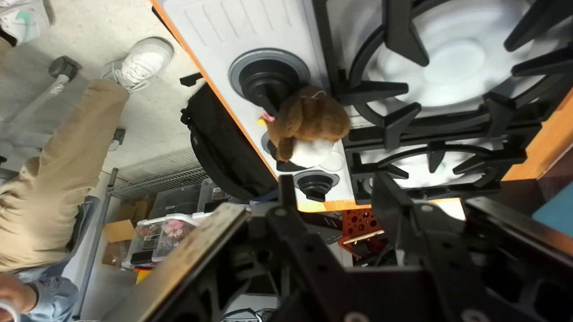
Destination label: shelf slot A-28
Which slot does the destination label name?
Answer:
Slot A-28
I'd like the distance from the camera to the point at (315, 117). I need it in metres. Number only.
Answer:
0.195
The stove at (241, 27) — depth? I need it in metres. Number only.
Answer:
0.180
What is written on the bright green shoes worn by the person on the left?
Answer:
The visible shoe is white, not bright green, and no writing can be read on it.
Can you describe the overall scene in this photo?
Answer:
A dark gripper reaches in from the bottom of the view over a white stove top with black grates and knobs, where a fuzzy brown plush item is lying. To the left, a person in tan pants and white shoes is near a pale floor, with storage bins and other items below.
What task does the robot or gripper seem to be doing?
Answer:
Probably picking up or placing a plush toy
